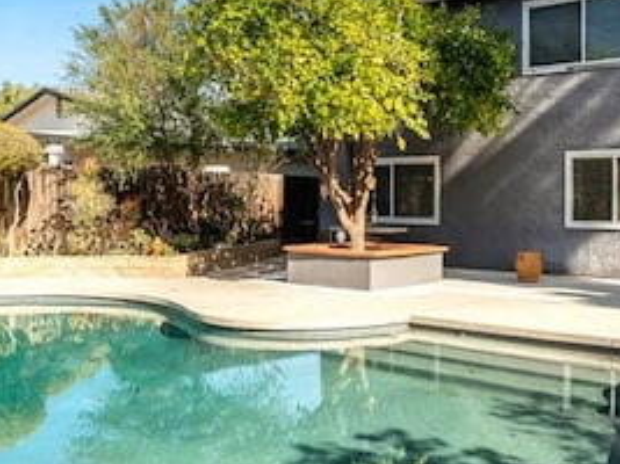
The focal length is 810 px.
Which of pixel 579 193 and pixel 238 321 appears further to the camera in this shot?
pixel 579 193

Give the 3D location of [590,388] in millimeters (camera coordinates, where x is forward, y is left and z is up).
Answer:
(7316, -2624, -1488)

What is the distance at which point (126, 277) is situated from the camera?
15.9 m

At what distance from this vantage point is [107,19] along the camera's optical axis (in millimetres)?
21846

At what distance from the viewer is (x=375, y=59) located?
12024 mm

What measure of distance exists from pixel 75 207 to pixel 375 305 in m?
8.18

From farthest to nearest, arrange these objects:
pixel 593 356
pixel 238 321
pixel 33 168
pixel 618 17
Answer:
pixel 33 168, pixel 618 17, pixel 238 321, pixel 593 356

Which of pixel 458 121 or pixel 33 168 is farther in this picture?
pixel 33 168

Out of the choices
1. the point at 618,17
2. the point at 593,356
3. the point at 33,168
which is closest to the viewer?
the point at 593,356

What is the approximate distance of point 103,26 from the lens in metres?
21.9

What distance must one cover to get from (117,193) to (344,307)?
8.17m

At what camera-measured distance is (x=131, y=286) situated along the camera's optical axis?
14364mm

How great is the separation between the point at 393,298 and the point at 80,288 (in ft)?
17.9

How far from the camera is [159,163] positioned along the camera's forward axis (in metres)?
17.7

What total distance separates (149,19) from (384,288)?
1200cm

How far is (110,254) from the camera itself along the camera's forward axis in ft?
56.1

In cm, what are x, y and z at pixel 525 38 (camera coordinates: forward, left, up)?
(1415, -391, 355)

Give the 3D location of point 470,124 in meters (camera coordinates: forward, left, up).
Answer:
(13.72, -2.77, 1.88)

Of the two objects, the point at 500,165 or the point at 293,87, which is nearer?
the point at 293,87

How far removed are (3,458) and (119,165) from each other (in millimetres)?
11002

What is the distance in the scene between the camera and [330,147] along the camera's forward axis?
44.2 feet

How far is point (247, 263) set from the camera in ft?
57.5

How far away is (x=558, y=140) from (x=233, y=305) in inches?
252
